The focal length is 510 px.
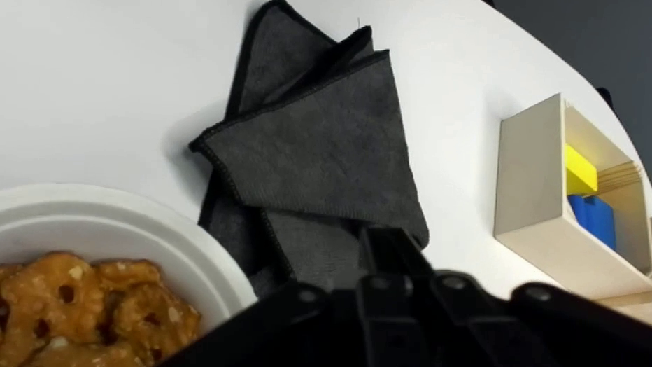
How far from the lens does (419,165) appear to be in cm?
41.3

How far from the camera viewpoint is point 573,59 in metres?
1.78

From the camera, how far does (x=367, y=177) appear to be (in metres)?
0.32

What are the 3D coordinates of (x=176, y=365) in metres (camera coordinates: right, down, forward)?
(-0.028, 0.034, 0.093)

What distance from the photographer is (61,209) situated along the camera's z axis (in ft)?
0.60

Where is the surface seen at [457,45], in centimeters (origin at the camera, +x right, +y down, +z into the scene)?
(12.5, -13.2, 50.9)

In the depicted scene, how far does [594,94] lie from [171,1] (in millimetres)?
546

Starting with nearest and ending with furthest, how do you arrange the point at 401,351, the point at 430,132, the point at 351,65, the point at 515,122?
the point at 401,351, the point at 351,65, the point at 430,132, the point at 515,122

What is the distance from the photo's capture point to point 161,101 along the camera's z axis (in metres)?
0.29

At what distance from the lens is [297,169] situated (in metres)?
0.29

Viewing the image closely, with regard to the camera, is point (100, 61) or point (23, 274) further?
point (100, 61)

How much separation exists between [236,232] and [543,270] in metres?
0.30

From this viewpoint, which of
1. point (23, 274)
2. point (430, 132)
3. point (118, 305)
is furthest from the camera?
point (430, 132)

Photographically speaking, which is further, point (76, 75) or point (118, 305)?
point (76, 75)

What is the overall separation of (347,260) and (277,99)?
0.368ft

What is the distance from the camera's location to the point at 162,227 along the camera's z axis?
0.668 ft

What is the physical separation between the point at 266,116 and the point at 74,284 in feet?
0.47

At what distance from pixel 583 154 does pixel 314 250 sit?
1.126 ft

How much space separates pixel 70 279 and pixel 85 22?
156 mm

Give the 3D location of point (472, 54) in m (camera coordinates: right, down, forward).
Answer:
(0.142, -0.126, 0.519)

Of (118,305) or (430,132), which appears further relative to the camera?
(430,132)

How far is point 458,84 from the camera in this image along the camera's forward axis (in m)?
0.49

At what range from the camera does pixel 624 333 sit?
0.358 ft
